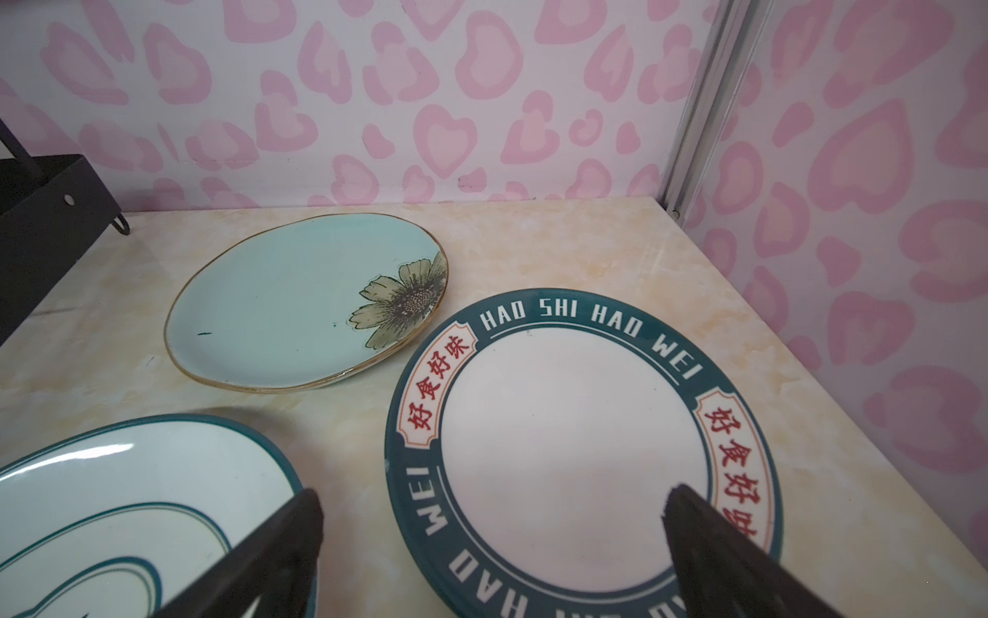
the navy lettered plate at 561,429 L/R of the jaws: right
TCP advance needed to reach the navy lettered plate at 561,429: 3.9 inches
